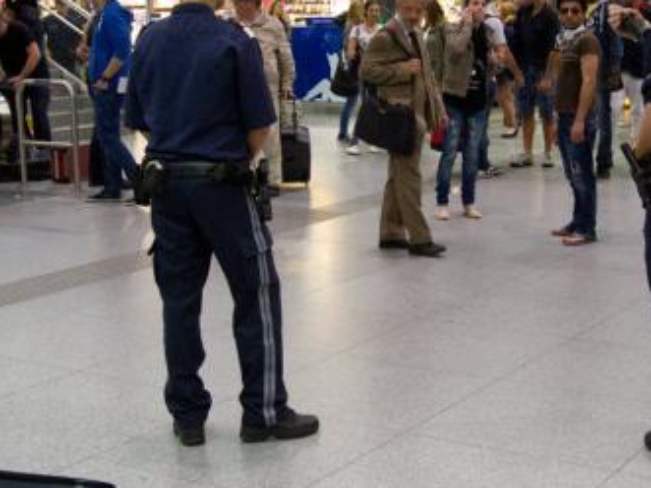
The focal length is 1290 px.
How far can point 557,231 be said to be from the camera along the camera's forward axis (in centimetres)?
857

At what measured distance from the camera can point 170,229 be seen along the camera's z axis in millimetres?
4318

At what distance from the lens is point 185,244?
432cm

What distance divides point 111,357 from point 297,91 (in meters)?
13.0

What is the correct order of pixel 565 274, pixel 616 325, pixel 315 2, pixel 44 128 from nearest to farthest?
pixel 616 325 → pixel 565 274 → pixel 44 128 → pixel 315 2

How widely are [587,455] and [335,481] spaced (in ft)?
2.85

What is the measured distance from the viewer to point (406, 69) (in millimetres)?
7609

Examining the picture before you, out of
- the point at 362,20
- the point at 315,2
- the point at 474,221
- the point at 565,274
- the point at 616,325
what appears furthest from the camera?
the point at 315,2

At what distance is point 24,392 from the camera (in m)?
5.13

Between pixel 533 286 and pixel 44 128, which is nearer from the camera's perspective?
pixel 533 286

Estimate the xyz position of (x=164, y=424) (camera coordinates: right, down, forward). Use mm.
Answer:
(-594, 663, 4739)

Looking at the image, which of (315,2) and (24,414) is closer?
(24,414)

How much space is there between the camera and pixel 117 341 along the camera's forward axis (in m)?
5.91

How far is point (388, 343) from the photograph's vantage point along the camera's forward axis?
19.2 ft

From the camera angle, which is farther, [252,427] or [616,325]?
[616,325]

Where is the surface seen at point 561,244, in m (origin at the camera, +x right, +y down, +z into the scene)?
(1.47, 0.01, 8.20)

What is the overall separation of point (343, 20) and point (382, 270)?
1051cm

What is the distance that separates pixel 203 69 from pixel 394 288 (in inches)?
119

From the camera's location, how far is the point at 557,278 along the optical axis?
23.7ft

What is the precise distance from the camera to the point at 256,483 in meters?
4.14

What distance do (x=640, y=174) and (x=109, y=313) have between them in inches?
121

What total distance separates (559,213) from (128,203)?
328 cm

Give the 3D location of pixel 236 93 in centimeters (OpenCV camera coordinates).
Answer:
(-29, -49, 423)
